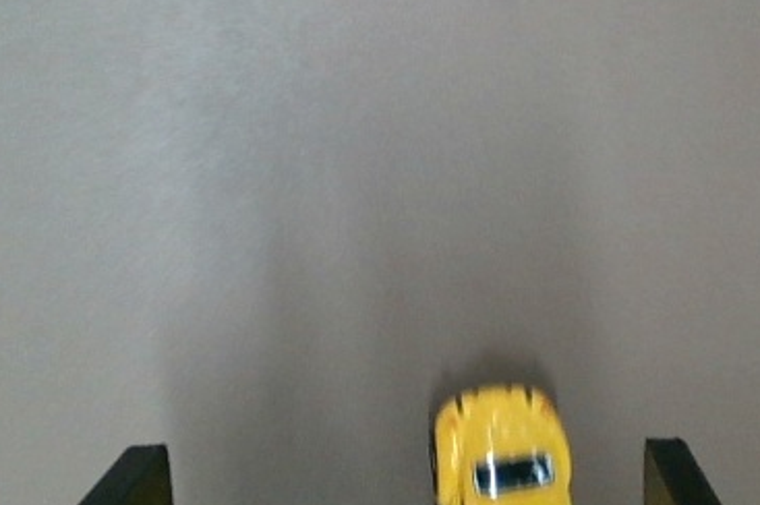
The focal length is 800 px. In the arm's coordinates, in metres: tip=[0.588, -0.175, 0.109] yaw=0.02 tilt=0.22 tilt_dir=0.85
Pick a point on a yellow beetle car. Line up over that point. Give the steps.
Yellow beetle car: at (502, 464)
Where the gripper would land: (377, 342)
Error right in the image ≈ 0.035 m
Error up in the image ≈ -0.032 m
Image right, in the arm's axes = (cos(yaw), sin(yaw)) = (cos(0.02), sin(0.02)) = (1.000, 0.020)
Image up, in the arm's axes = (-sin(yaw), cos(yaw)) = (-0.020, 1.000)
Move = error right × image right + error up × image up = 0.035 × (1.000, 0.020) + (-0.032) × (-0.020, 1.000) = (0.036, -0.031) m
New position = tip + move = (0.588, -0.175) + (0.036, -0.031) = (0.624, -0.206) m
Distance to move = √(0.036² + (-0.031)²) = 0.048 m
Lined up to begin with (within 0.02 m)? 0.048 ≥ 0.02, so no
